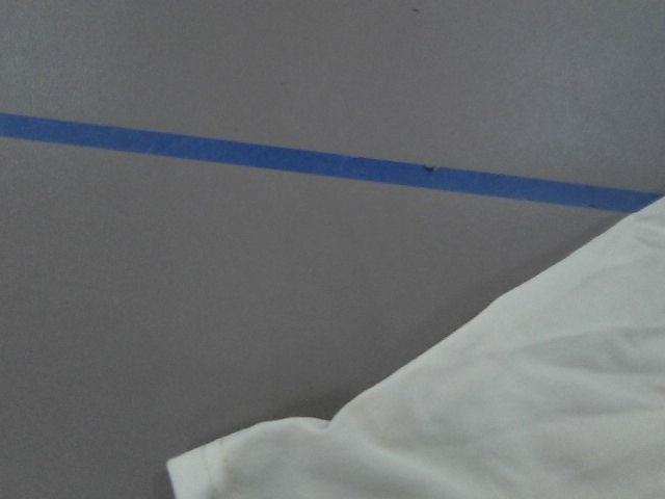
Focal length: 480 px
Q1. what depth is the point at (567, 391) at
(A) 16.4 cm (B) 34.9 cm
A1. (A) 16.4 cm

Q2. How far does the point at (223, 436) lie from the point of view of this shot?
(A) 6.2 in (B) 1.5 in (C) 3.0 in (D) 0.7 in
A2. (A) 6.2 in

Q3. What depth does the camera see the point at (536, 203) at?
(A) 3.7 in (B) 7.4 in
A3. (B) 7.4 in

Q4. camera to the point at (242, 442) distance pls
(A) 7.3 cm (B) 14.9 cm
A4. (B) 14.9 cm

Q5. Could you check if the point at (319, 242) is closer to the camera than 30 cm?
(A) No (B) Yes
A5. (B) Yes

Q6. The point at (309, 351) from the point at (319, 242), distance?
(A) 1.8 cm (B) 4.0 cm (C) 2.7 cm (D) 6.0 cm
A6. (B) 4.0 cm

